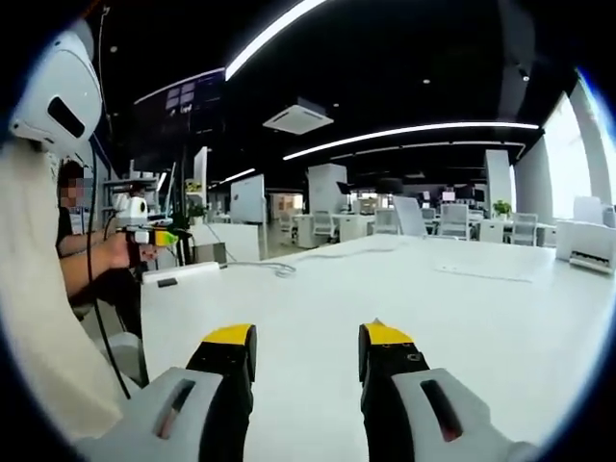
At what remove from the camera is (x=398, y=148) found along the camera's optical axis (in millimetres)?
4681

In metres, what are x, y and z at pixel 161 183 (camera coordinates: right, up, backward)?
(-3.353, 1.159, -3.675)

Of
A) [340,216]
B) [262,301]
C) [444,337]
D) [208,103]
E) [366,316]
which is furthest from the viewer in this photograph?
[340,216]

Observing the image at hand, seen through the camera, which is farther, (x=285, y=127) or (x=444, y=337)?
(x=285, y=127)

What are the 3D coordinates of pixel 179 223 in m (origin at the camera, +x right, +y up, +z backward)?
(-0.641, 0.050, -0.874)

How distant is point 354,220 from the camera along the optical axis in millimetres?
3662

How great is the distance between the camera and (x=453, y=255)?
0.555 meters

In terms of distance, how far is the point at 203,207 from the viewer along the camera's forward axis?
115.47 inches

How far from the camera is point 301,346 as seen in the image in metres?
0.209

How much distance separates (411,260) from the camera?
1.799ft

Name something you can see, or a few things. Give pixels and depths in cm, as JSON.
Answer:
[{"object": "white power strip", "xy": [179, 274], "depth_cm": 43.8}, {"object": "white table", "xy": [432, 308], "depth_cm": 26.1}]

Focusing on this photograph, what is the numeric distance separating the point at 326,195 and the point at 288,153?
58.18 inches

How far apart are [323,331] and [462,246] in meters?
0.770

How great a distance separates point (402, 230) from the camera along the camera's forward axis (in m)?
1.257

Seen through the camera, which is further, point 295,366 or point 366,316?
point 366,316

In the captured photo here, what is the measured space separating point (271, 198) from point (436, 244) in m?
4.658

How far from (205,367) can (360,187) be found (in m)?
5.548

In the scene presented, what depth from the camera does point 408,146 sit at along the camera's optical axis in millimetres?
4541
